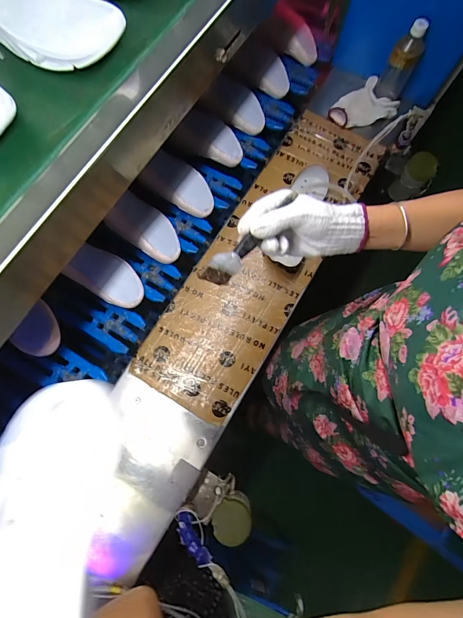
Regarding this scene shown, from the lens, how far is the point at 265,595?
2.882 feet

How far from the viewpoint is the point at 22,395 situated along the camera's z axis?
694 mm

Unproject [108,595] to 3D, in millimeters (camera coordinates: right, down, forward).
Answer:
(-208, 486, 560)

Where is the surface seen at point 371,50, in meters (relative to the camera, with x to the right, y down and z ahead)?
(0.371, -0.685, 0.874)

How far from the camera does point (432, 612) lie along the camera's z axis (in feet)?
0.946

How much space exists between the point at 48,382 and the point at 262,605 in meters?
0.702

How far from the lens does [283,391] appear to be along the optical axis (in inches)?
24.15

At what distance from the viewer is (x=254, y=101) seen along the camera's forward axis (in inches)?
31.60

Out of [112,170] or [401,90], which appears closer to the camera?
[112,170]

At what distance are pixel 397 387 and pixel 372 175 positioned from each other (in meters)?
0.641

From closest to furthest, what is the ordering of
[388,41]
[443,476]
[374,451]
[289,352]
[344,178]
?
[443,476], [374,451], [289,352], [344,178], [388,41]

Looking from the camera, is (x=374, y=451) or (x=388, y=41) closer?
(x=374, y=451)

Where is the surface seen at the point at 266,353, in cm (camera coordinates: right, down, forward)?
(7.3, 9.2, 68.4)

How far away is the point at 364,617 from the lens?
31.5 centimetres

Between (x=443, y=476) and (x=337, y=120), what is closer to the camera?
(x=443, y=476)

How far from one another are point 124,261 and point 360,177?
58.1 cm

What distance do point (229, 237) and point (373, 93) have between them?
505 mm

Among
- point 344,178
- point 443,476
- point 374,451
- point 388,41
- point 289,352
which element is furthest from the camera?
point 388,41

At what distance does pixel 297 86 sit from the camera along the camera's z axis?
0.860 m

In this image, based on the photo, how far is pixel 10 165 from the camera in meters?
0.370

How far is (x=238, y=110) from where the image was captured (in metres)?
0.792

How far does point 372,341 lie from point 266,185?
0.496 metres

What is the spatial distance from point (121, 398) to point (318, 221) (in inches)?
19.99
